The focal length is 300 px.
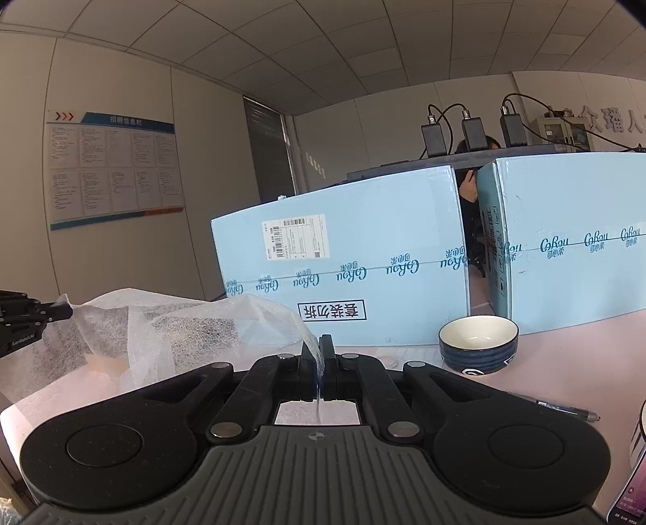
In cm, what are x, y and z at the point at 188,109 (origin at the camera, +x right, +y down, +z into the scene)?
(-115.0, -147.6, 231.9)

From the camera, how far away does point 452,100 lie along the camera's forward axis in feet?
11.065

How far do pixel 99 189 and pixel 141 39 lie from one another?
1262 mm

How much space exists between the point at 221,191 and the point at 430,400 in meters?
2.929

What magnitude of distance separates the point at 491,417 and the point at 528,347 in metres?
0.425

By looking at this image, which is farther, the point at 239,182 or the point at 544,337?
the point at 239,182

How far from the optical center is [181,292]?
219.6 cm

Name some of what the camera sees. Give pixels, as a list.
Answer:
- dark blue bowl [478,343]
- phone [630,496]
- pink table [565,363]
- pen [561,406]
- shopping bag [169,335]

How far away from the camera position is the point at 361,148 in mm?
4051

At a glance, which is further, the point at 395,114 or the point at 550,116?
the point at 395,114

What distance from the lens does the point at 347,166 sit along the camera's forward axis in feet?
13.720

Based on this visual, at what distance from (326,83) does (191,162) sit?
6.815 ft

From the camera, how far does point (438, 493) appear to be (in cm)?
3.8

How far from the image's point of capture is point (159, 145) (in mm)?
2027

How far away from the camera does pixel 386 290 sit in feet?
1.574

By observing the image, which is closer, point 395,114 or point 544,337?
point 544,337

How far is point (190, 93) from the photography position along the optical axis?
7.659 feet

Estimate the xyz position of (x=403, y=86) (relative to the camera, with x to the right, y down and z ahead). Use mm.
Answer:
(1276, -2605, 3573)
